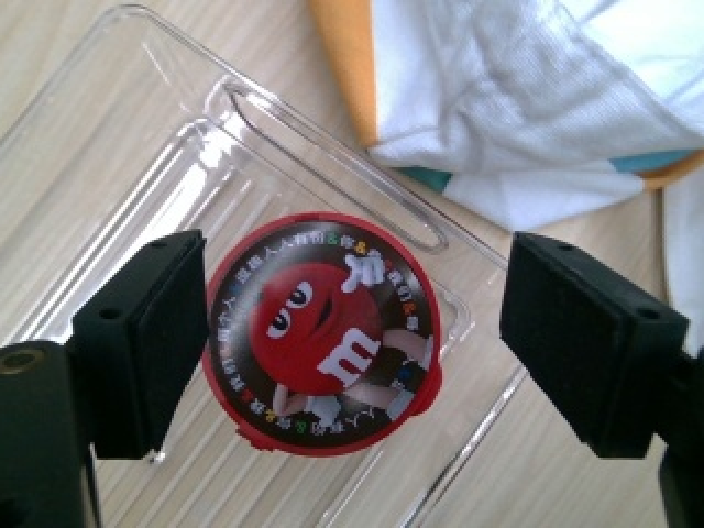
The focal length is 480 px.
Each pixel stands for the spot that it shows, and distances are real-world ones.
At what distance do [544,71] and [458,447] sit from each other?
0.148m

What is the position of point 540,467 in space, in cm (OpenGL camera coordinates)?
(7.8, -8.4, -20.2)

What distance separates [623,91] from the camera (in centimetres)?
13.1

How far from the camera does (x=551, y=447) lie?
20.3cm

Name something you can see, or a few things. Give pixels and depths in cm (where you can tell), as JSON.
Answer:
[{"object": "clear plastic tray", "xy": [113, 133]}, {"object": "round red candy tin", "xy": [322, 331], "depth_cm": 12.4}]

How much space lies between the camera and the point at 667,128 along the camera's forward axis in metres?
0.137

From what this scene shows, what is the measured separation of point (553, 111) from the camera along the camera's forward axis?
13.5 centimetres

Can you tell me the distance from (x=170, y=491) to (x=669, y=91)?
0.848 ft

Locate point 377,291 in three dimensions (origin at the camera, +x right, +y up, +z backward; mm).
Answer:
(6, -7, -126)

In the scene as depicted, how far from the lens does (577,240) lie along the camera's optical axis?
0.213 meters

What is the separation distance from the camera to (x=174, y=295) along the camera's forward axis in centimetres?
8.2

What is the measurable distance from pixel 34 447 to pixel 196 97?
0.193 m

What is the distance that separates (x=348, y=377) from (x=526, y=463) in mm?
120

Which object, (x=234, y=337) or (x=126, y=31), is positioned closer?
(x=234, y=337)

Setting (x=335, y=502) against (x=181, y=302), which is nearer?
(x=181, y=302)

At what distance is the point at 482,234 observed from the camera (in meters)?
0.211

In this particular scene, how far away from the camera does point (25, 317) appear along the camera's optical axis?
20.1 cm

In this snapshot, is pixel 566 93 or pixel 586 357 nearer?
pixel 586 357
